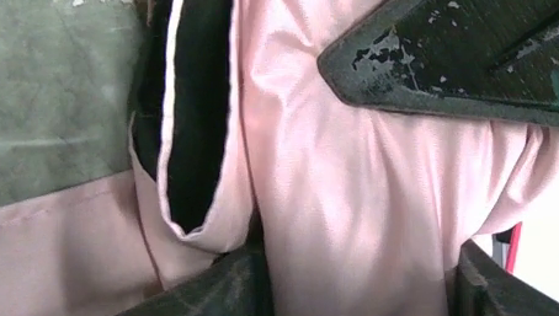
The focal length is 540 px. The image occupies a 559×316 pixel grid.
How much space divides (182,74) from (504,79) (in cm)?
6.4

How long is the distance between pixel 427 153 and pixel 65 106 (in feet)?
0.240

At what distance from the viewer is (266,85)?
0.113 m

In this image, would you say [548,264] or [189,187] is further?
[548,264]

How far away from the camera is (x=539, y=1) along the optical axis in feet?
0.322

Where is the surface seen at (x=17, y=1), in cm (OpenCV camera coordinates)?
(-3.9, -2.4, 9.0)

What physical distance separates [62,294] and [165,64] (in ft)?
0.144

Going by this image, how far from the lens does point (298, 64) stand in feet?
0.379

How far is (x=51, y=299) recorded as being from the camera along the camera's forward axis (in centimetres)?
9.8

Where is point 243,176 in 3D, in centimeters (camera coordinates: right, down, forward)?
(-0.7, 0.4, 11.5)

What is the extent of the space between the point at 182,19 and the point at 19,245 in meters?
0.047

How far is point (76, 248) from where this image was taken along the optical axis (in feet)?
0.333

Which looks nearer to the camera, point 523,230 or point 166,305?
point 166,305

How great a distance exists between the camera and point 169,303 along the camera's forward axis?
9.6 centimetres

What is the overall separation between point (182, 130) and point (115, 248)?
0.026 meters

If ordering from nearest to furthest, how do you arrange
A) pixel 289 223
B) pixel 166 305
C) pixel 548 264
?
pixel 166 305 < pixel 289 223 < pixel 548 264

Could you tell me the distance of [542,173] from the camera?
12.7 cm

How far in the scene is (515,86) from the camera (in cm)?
10.5

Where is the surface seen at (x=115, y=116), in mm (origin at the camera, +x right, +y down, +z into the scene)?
(-30, -8, 106)

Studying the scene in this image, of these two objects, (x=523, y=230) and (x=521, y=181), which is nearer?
(x=521, y=181)

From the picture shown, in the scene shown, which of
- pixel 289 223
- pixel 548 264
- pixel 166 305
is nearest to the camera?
pixel 166 305

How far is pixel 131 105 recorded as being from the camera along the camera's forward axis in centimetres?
10.9
